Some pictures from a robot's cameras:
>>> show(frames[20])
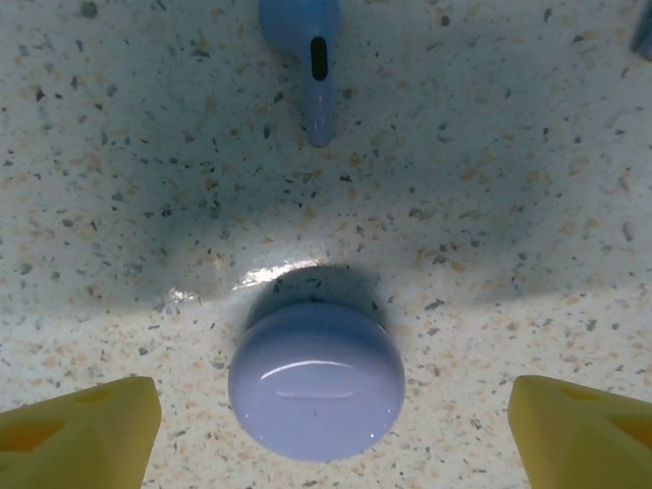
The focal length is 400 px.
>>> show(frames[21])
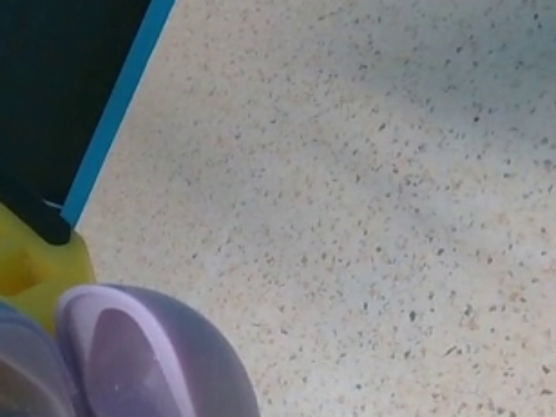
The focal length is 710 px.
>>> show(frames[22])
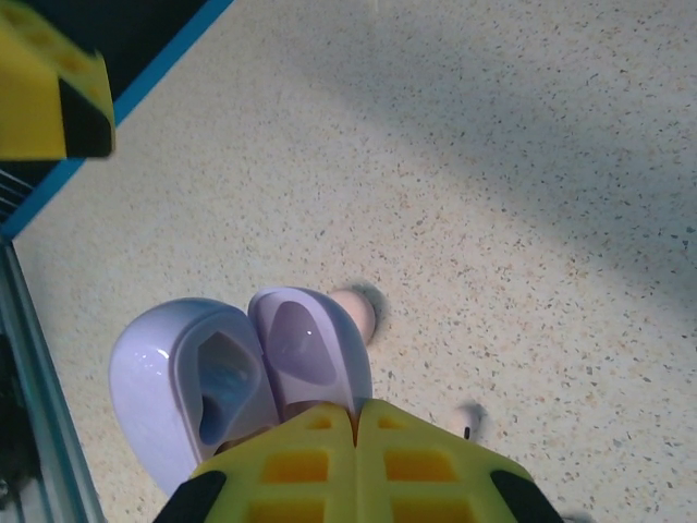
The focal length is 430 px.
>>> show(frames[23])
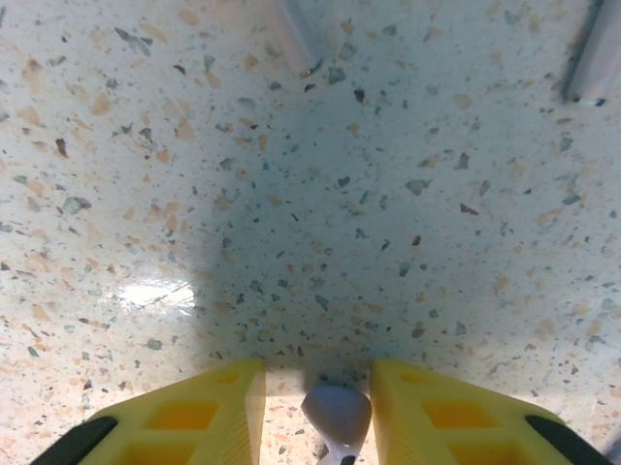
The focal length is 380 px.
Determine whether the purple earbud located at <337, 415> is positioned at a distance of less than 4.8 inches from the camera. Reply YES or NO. YES
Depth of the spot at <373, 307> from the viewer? 3.4 inches
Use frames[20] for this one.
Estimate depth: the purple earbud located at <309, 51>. 3.0 inches
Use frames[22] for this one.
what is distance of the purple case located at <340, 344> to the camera 3.1 inches
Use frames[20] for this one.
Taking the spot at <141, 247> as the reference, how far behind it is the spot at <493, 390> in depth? 0.8 inches
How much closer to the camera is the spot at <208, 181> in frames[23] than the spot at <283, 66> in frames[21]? 14.0 inches
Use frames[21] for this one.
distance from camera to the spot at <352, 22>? 15.4 inches
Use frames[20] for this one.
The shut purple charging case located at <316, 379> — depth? 4.0 inches
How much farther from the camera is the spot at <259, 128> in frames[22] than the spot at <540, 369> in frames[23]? 14.4 inches
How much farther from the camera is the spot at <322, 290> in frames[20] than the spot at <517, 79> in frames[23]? 1.7 inches
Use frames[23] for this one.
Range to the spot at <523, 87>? 2.8 inches
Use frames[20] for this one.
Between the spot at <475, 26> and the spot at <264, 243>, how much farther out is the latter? 0.8 inches
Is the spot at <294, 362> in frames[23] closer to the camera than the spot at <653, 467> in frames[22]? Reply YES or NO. YES
